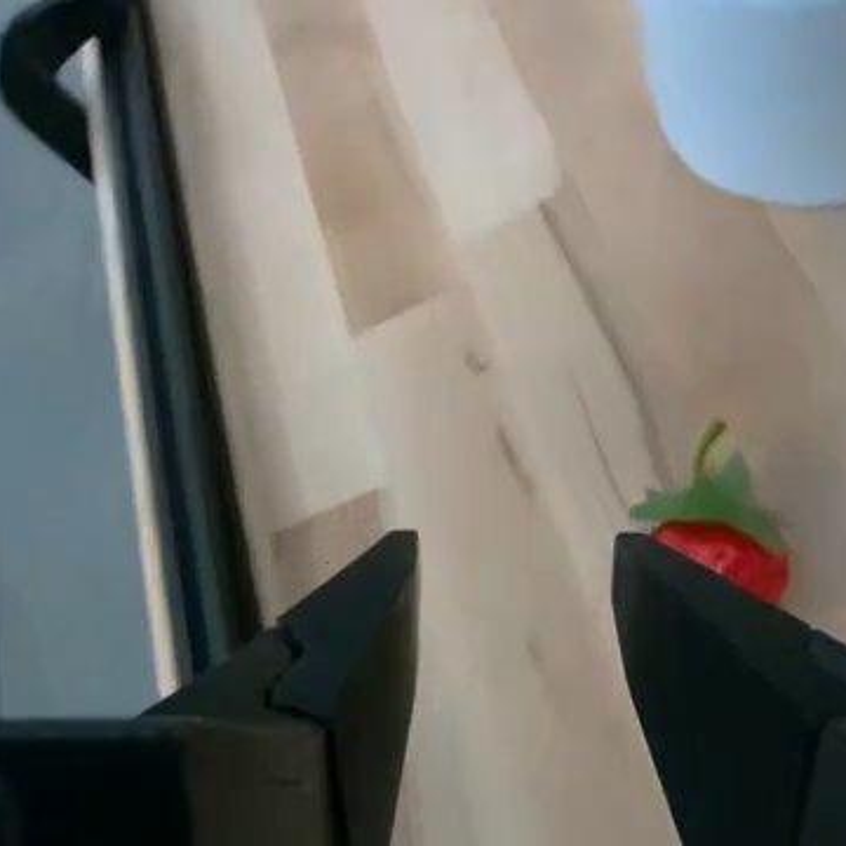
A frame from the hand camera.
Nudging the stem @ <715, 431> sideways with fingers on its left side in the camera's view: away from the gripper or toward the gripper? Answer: away from the gripper
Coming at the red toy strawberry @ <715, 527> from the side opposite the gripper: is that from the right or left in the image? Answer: right
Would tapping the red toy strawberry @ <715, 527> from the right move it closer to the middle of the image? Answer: yes
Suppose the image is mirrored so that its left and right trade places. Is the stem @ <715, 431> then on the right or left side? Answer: left
